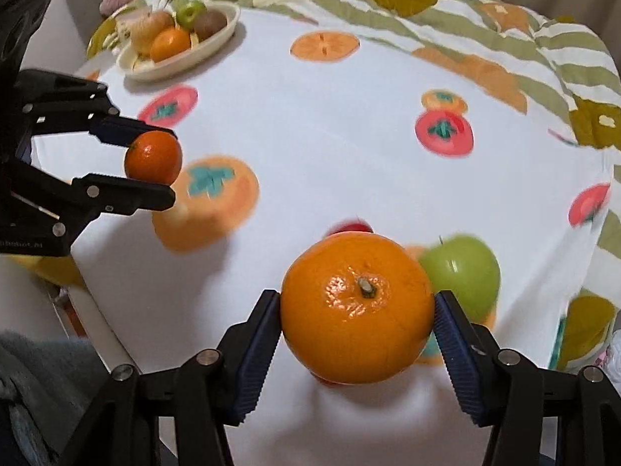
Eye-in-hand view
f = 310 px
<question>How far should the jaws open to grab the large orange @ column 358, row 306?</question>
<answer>about 53 millimetres</answer>
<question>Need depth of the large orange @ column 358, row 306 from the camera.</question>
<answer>about 93 millimetres</answer>
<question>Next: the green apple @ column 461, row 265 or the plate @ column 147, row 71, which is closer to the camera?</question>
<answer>the green apple</answer>
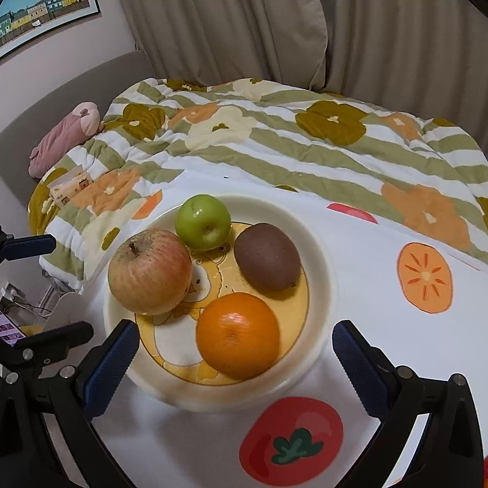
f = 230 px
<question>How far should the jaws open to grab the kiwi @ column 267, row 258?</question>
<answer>about 48 millimetres</answer>
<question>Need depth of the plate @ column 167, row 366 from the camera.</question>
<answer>about 167 millimetres</answer>
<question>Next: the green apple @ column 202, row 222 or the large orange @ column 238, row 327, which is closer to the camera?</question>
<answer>the large orange</answer>
